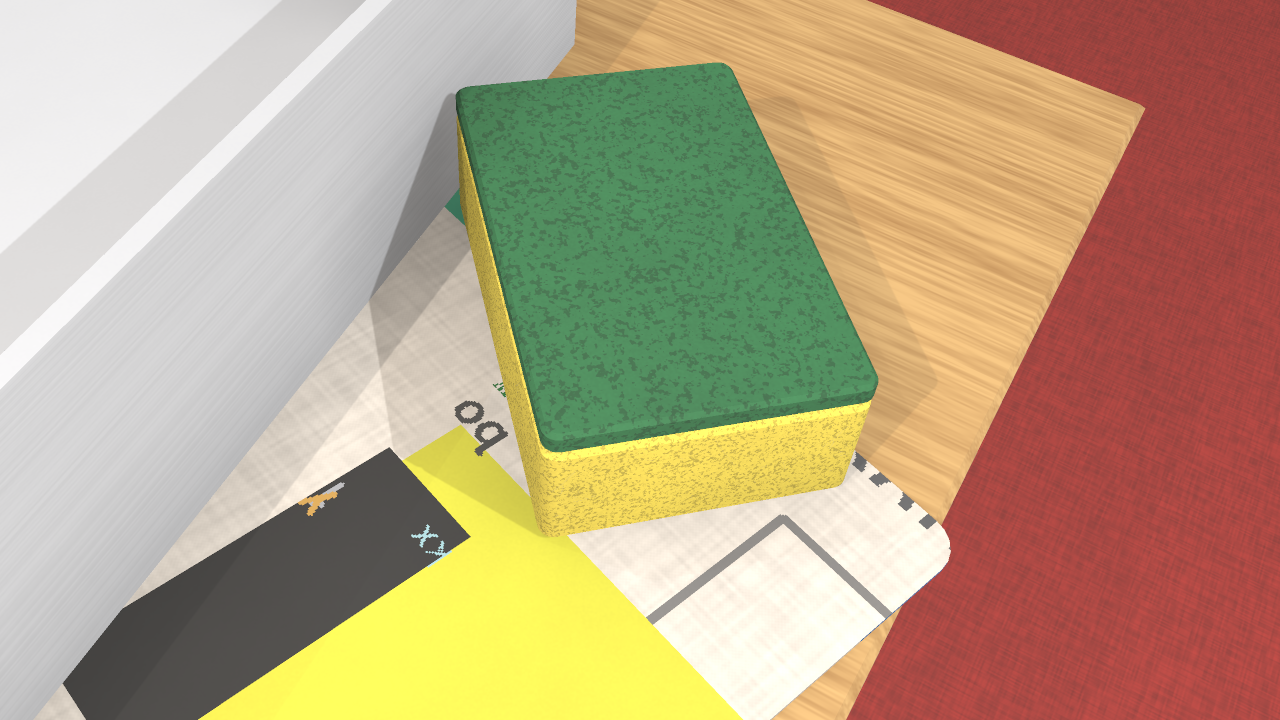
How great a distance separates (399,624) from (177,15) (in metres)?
0.217

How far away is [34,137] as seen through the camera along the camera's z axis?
0.341 metres

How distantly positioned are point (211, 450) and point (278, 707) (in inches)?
2.25

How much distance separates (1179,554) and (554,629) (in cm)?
116.6

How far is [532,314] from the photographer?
267 millimetres

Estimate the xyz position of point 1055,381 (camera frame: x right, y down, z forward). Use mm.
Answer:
(463, 24, 1411)

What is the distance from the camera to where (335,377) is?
11.84 inches

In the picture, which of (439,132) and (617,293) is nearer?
(617,293)

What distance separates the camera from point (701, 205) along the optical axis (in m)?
0.292

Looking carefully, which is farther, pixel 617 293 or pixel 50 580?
pixel 617 293

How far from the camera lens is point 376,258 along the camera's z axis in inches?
12.30

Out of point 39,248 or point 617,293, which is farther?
point 39,248

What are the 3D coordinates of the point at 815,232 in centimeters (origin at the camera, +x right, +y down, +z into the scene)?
(4.8, -3.5, 34.7)

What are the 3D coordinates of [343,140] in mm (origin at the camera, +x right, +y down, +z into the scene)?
(-64, -48, 275)

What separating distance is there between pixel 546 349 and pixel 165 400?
7.5 cm

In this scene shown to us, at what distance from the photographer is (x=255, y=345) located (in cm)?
27.1

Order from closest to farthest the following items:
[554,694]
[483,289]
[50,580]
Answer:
[50,580], [554,694], [483,289]

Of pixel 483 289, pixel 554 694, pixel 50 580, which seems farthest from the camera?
pixel 483 289

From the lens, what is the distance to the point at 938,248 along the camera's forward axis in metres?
0.347

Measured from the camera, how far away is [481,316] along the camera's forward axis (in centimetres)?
31.7

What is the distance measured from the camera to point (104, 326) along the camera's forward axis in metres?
0.219

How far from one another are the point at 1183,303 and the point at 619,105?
1.358m
